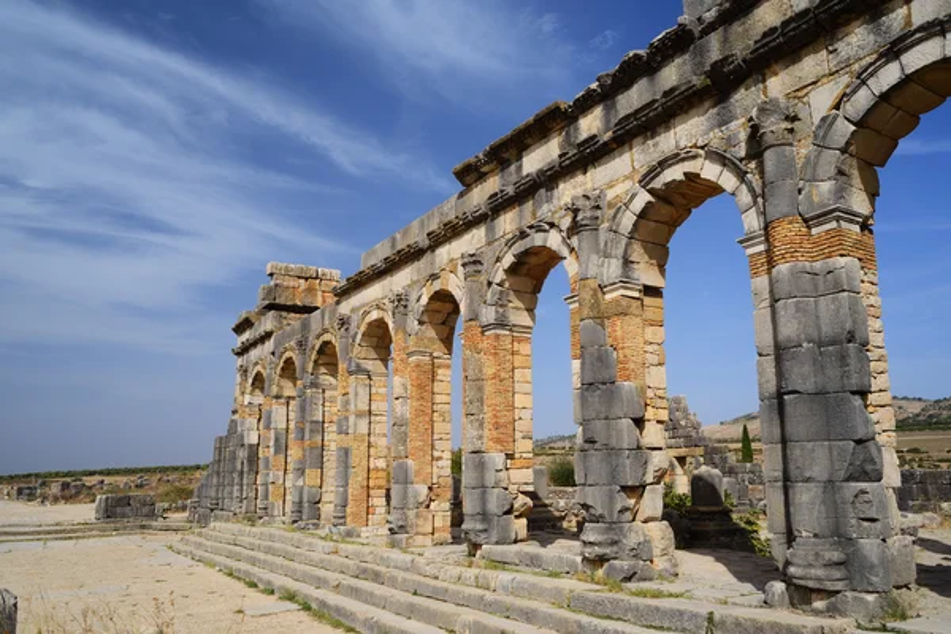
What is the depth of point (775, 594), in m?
6.291
